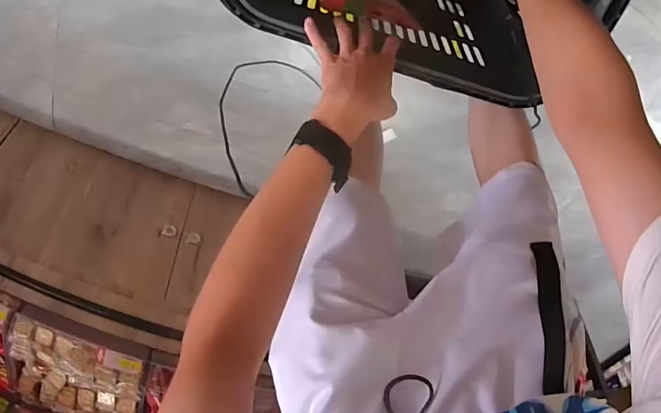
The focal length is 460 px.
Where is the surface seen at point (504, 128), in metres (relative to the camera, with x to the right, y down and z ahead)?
(0.279, -0.122, 0.683)

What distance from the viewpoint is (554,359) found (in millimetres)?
461

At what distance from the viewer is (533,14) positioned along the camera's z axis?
0.38 meters

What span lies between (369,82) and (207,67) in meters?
0.68

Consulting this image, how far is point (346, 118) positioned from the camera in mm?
415

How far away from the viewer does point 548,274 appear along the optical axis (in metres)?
0.49

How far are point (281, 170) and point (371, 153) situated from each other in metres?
0.35

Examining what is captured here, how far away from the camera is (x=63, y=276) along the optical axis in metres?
0.91

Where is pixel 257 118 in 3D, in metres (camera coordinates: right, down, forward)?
(-0.171, -0.199, 1.027)

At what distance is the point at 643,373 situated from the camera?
20.1cm

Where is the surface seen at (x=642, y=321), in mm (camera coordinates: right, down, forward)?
(173, 73, 210)

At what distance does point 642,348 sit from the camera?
20.6cm

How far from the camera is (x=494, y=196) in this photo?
0.57 m

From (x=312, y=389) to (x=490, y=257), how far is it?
0.835 ft

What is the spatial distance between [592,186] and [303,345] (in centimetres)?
34.3

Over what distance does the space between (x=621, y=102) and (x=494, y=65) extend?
1.181 ft

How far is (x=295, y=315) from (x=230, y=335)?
181 millimetres

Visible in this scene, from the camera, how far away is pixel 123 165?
3.984 feet
